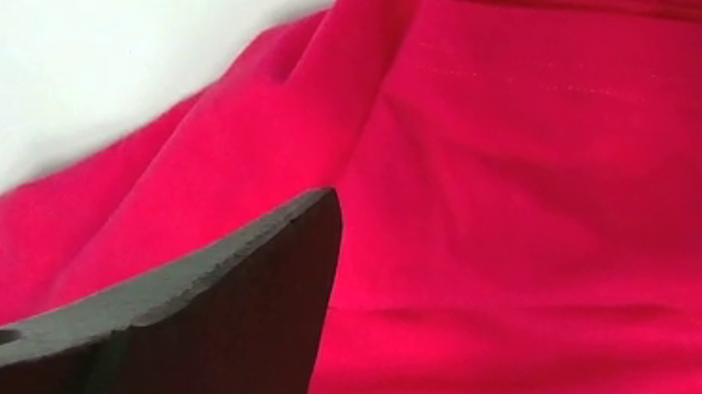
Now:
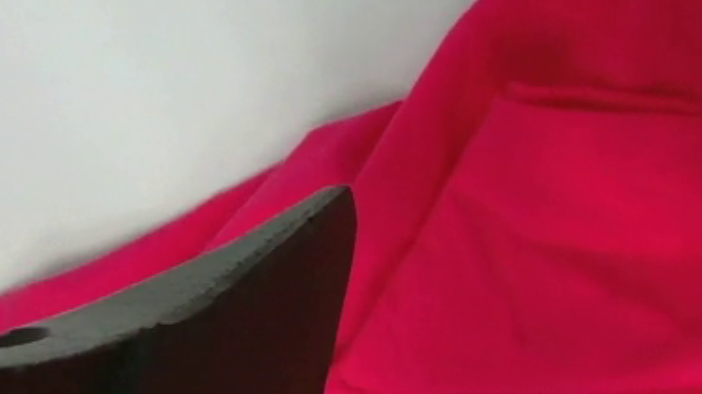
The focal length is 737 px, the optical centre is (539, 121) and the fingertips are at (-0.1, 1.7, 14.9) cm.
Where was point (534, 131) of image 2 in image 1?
[468, 30]
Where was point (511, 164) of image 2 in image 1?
[444, 66]
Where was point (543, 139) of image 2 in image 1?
[478, 39]
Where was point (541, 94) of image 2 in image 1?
out of view
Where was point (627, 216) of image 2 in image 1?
[566, 122]
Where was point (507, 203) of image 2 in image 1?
[442, 108]
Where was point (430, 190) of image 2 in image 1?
[366, 96]
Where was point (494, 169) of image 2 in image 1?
[427, 72]
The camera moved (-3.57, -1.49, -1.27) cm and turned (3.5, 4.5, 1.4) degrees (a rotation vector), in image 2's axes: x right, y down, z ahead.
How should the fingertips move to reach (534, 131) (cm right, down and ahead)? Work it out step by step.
In image 1: (468, 30)
Lens distortion: small
Without the rotation = (468, 30) rotated by (-3.5, -4.5, -1.4) degrees = (408, 77)
Parallax in x = 408 - 534 = -126 px
Pixels from centre = 408 - 539 = -131 px
Depth = (focal length * move right - pixels from centre * move ahead) / parallax = (737 * (-3.57) - (-131) * (-1.27)) / (-126) = (-2631.09 - 166.37) / (-126) = -2797.46 / (-126) = 22.2 cm
Right of the camera = (x - centre x) * depth / focal length = (534 - 539) * 22.2 / 737 = -0.2 cm
Down from the camera = (y - centre y) * depth / focal length = (131 - 121) * 22.2 / 737 = 0.3 cm
Offset = (right, down, depth) - fingertips = (-0.2, 0.3, 22.2) - (-0.1, 1.7, 14.9) = (-0.1, -1.4, 7.3) cm
Between the fingers? no
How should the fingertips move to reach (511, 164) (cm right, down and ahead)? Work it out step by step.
In image 1: (444, 66)
Lens distortion: small
Without the rotation = (444, 66) rotated by (-3.5, -4.5, -1.4) degrees = (384, 114)
Parallax in x = 384 - 511 = -127 px
Pixels from centre = 384 - 539 = -155 px
Depth = (focal length * move right - pixels from centre * move ahead) / parallax = (737 * (-3.57) - (-155) * (-1.27)) / (-127) = (-2631.09 - 196.85) / (-127) = -2827.94 / (-127) = 22.3 cm
Right of the camera = (x - centre x) * depth / focal length = (511 - 539) * 22.3 / 737 = -0.8 cm
Down from the camera = (y - centre y) * depth / focal length = (164 - 121) * 22.3 / 737 = 1.3 cm
Offset = (right, down, depth) - fingertips = (-0.8, 1.3, 22.3) - (-0.1, 1.7, 14.9) = (-0.7, -0.4, 7.4) cm
Between the fingers? no
